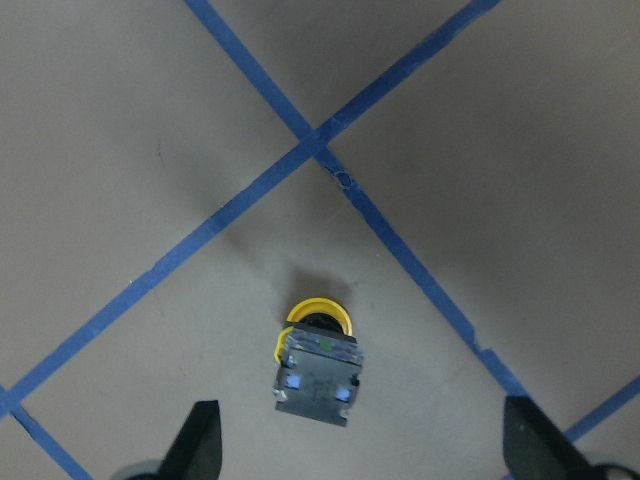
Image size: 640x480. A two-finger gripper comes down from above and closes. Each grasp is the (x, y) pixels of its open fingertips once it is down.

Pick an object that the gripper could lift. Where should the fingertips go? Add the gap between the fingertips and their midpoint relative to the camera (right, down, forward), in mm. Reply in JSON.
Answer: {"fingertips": [[258, 347], [374, 370]], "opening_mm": 59, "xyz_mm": [-3, 58, 231]}

